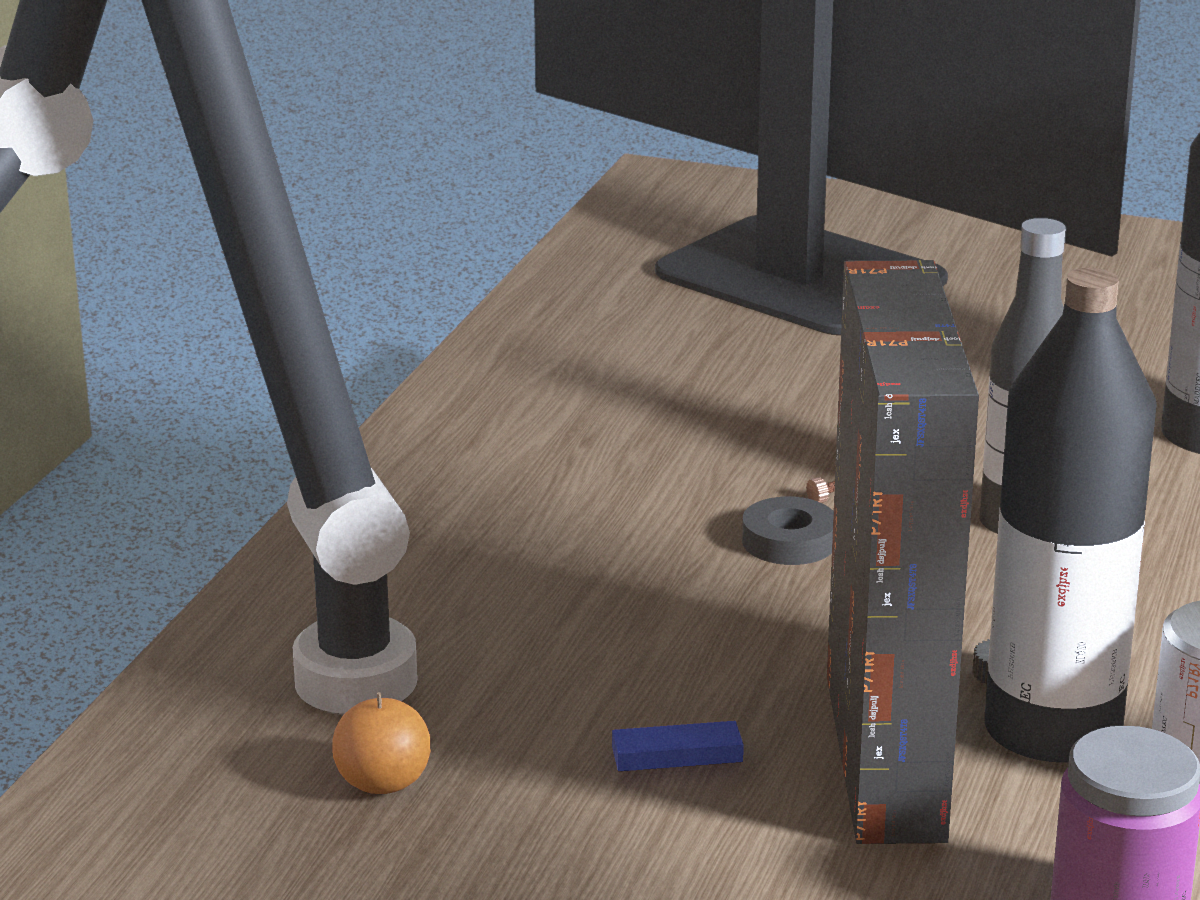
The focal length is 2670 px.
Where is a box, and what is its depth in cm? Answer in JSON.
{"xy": [899, 548], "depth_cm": 150.3}
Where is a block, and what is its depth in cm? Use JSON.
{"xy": [677, 746], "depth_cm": 166.3}
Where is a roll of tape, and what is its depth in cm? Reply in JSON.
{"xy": [788, 530], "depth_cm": 190.3}
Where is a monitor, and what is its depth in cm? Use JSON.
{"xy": [862, 116], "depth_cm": 224.3}
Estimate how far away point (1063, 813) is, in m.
1.492
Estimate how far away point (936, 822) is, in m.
1.588
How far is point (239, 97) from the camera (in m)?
1.528
